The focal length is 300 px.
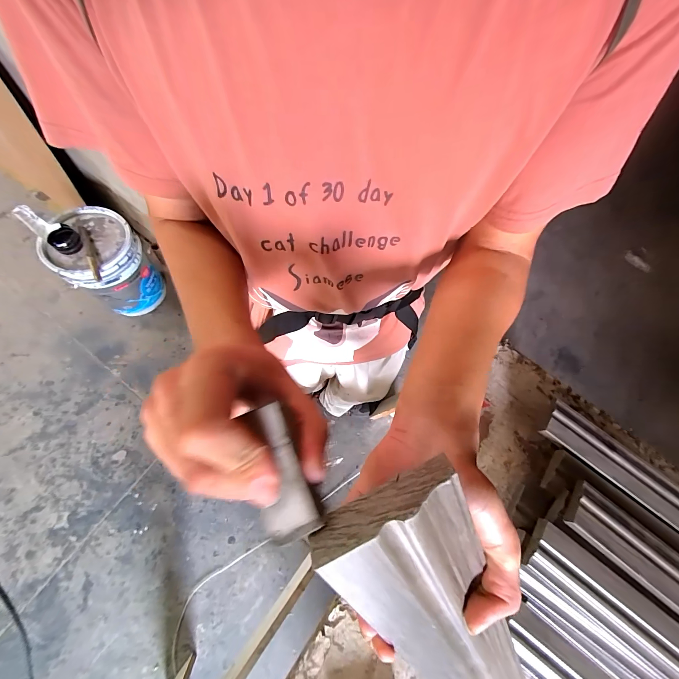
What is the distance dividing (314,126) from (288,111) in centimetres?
1.7

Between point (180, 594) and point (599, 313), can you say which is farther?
point (599, 313)

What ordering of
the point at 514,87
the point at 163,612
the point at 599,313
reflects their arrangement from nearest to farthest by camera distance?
the point at 514,87 → the point at 163,612 → the point at 599,313

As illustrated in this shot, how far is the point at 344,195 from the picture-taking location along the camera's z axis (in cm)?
22.8

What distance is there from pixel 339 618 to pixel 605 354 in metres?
2.26

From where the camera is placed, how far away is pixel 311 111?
17.9cm

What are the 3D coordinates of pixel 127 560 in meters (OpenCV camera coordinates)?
(-0.811, 0.847, 1.130)

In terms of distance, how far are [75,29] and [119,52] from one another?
3.7cm

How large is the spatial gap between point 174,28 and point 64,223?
54.23 inches

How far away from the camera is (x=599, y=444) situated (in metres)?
0.54

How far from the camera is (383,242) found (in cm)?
27.6

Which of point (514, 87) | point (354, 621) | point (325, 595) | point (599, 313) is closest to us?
point (514, 87)

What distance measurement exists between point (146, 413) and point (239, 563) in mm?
1353

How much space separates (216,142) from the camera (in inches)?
7.81

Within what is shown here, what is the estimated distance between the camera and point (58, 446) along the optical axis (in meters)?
1.23

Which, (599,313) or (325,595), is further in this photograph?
(599,313)

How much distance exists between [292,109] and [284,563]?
57.16 inches

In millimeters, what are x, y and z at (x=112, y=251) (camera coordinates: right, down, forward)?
(-878, -340, 1143)

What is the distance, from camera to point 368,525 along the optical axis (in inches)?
5.12

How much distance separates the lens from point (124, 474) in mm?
1205

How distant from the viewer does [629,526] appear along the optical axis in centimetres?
47.5

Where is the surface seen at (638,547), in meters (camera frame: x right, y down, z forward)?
(0.469, 0.326, 0.463)
